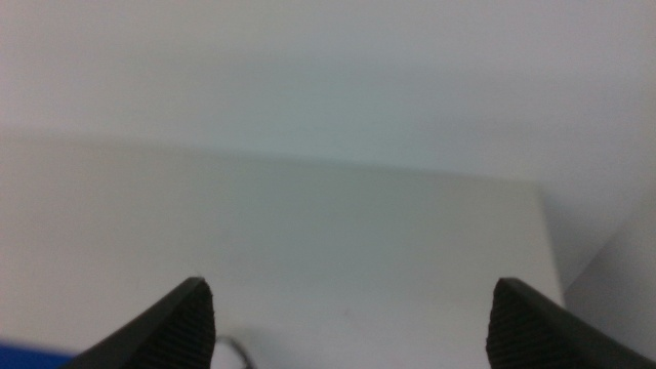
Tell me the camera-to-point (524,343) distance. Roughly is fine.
approximately 0.10 m
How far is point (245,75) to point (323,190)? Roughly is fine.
approximately 0.17 m
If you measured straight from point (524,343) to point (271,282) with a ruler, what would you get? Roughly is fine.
approximately 0.44 m
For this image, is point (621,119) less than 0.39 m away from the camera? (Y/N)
N
